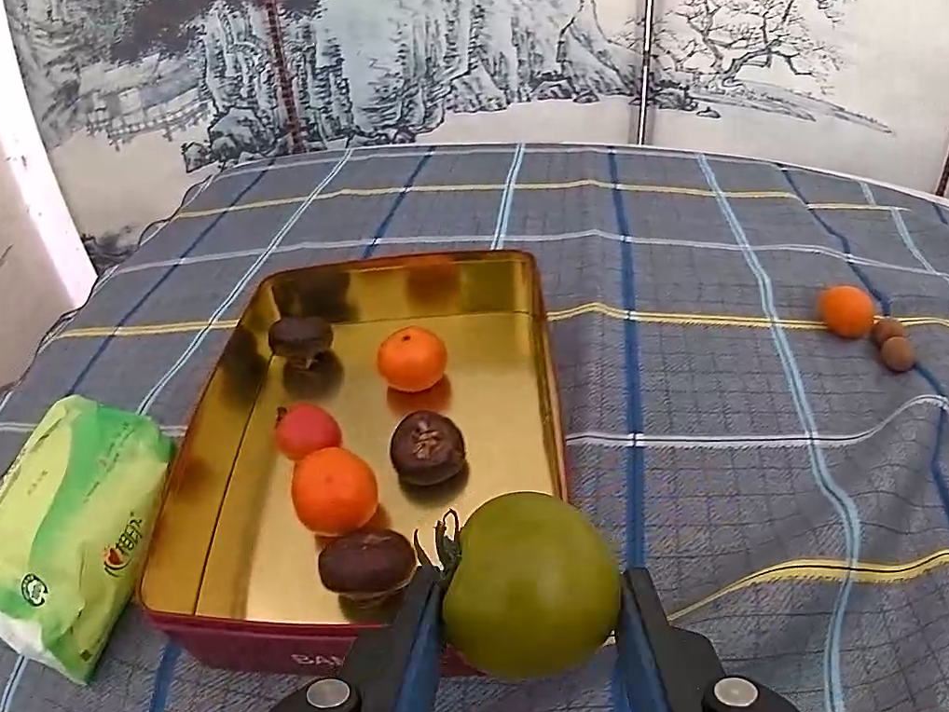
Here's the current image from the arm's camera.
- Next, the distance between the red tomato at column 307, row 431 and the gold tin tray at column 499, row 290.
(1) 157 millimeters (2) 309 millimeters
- 1
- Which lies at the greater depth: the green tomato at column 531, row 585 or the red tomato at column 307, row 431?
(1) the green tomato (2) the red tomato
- 2
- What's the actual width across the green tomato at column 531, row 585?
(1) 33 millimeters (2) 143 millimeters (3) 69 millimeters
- 1
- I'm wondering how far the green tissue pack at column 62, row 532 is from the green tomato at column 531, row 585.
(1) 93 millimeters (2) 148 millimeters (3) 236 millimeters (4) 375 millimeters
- 3
